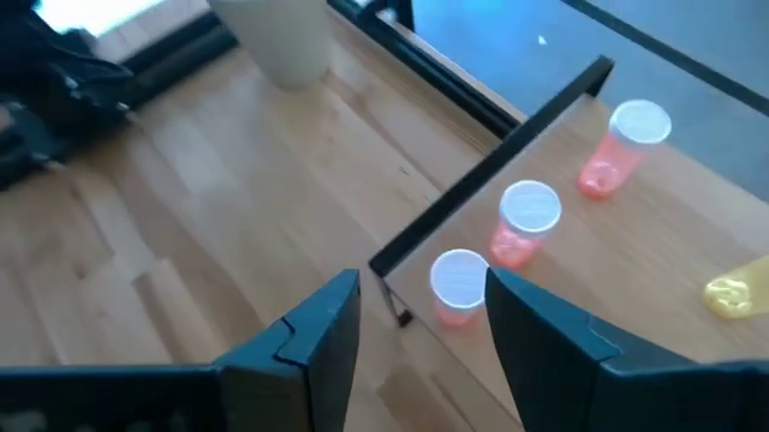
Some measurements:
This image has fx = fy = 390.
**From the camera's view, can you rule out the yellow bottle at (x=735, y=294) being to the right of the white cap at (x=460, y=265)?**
no

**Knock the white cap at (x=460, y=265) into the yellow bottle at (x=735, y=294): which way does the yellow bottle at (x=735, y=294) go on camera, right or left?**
right

